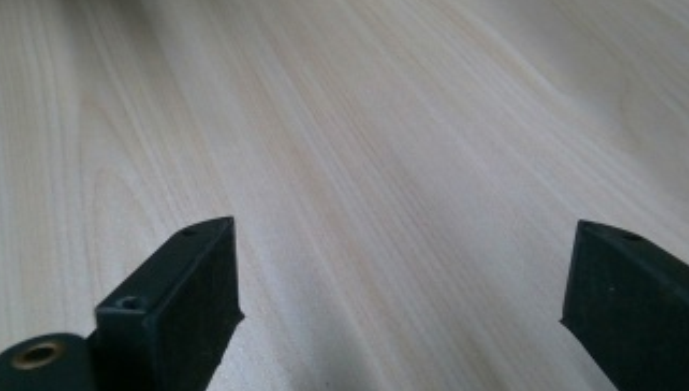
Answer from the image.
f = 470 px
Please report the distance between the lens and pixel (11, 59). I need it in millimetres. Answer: Somewhere near 216 mm.
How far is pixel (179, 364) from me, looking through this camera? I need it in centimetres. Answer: Its depth is about 7.1 cm.
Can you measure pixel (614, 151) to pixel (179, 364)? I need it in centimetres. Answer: They're about 14.8 cm apart.
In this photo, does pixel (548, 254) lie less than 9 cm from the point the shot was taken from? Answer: No.
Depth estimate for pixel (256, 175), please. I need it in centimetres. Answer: I'd say 16.5 cm.
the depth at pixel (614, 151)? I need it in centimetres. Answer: 15.3 cm, roughly.
